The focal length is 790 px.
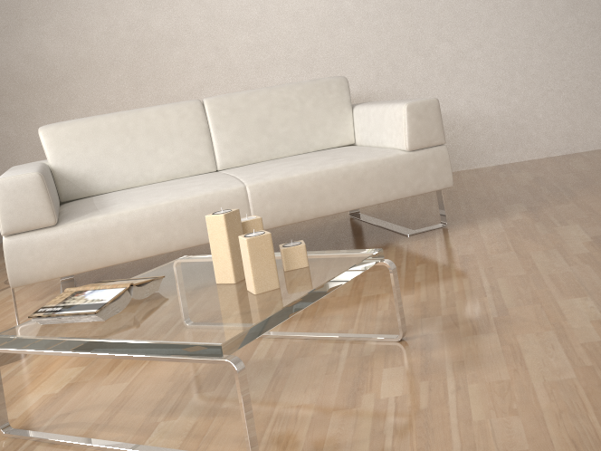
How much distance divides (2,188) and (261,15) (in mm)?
2642

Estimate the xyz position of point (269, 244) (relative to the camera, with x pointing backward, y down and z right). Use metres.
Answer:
(-1.99, 0.04, -0.07)

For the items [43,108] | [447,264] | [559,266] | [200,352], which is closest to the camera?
[200,352]

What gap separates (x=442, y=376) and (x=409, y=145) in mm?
1510

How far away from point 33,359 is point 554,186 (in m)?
2.57

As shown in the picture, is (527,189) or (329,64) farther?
(329,64)

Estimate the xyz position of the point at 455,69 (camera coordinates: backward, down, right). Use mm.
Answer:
(-4978, -989, 998)

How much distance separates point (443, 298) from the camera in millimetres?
2539

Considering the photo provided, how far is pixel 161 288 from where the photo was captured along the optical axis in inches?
88.4

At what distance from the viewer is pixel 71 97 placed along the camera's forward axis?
540 cm

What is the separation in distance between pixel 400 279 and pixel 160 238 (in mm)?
907

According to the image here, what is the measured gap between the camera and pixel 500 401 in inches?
69.5

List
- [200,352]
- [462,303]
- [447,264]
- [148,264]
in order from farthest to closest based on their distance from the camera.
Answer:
[148,264] > [447,264] > [462,303] > [200,352]

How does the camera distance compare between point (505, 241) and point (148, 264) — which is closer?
point (505, 241)

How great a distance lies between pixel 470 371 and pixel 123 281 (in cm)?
94

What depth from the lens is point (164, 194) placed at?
3.16m

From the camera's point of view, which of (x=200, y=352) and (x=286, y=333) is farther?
(x=286, y=333)

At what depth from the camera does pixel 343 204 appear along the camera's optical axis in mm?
3246

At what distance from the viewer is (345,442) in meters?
1.73

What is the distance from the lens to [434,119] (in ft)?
10.9

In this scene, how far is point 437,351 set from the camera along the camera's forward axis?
2.11 m

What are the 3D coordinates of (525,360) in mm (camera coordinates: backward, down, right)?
(-1945, 315, 533)

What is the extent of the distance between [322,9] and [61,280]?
2.36 meters
